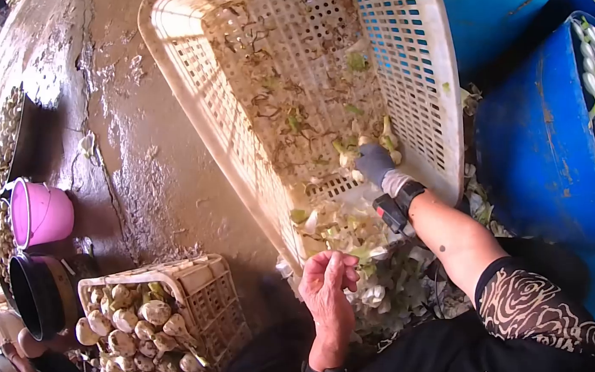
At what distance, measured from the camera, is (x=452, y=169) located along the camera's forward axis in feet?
1.35

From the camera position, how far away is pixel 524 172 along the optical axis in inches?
16.40

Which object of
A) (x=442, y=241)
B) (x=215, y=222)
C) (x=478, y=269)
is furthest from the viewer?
(x=215, y=222)

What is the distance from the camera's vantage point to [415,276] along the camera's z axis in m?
0.59

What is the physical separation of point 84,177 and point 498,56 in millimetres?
1351

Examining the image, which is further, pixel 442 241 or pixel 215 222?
pixel 215 222

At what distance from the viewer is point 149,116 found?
739 millimetres

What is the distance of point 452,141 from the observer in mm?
371

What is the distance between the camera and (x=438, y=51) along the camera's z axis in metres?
0.29

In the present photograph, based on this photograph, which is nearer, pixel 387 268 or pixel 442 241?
pixel 442 241

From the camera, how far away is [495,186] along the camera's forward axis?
544mm

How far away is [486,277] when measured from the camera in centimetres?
23.1

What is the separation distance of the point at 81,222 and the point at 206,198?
1.826 feet

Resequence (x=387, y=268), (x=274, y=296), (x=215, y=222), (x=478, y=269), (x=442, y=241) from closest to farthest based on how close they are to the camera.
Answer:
(x=478, y=269)
(x=442, y=241)
(x=387, y=268)
(x=274, y=296)
(x=215, y=222)

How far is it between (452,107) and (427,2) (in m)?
0.16

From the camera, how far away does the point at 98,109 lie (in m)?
0.75

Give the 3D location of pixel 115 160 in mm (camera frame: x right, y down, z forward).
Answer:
(-614, -78, 729)

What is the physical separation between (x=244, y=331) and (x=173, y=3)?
2.470 ft

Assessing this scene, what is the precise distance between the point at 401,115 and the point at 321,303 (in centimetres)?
42.5

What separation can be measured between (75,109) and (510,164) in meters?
1.46

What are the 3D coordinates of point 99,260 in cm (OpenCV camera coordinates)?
(-69.0, 26.8, 69.5)

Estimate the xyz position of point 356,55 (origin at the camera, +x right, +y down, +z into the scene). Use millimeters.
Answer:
(127, -282, 510)
